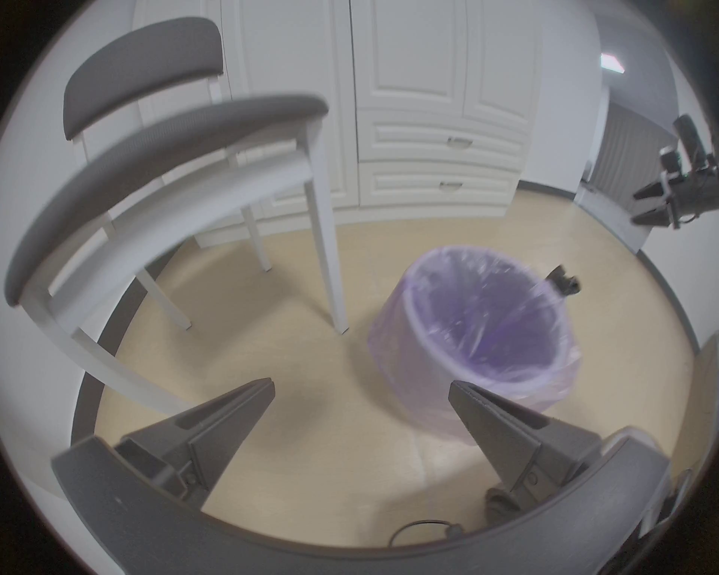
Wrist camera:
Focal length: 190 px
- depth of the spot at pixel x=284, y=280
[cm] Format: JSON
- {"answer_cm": 60.4}
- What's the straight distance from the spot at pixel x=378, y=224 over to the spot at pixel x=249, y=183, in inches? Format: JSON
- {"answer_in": 28.1}
